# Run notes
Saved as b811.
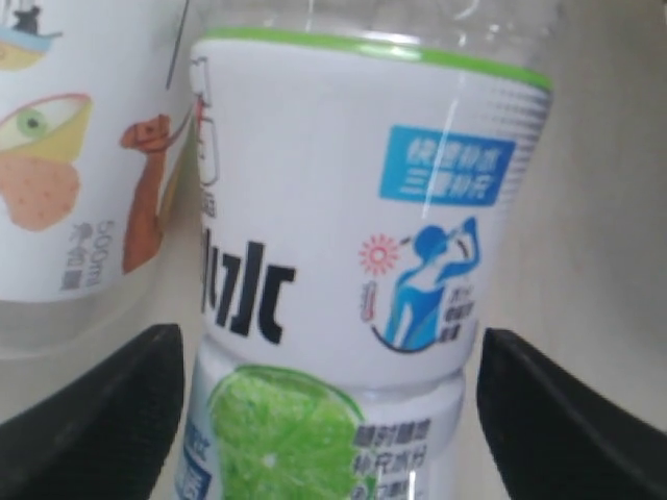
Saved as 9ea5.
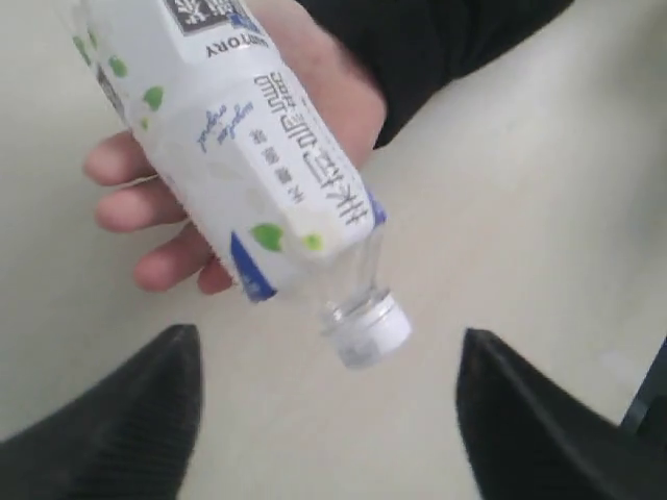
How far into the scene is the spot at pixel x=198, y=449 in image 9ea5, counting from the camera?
277 mm
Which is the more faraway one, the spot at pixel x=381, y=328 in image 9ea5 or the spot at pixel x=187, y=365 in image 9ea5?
The spot at pixel x=381, y=328 in image 9ea5
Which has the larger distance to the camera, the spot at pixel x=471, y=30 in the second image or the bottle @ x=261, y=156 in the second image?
The spot at pixel x=471, y=30 in the second image
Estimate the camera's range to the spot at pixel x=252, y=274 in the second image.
131 mm
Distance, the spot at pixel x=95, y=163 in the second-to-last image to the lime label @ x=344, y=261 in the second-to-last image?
51 mm
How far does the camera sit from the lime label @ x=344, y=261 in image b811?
80 mm
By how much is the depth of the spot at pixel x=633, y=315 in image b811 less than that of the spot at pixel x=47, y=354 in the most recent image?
114 mm
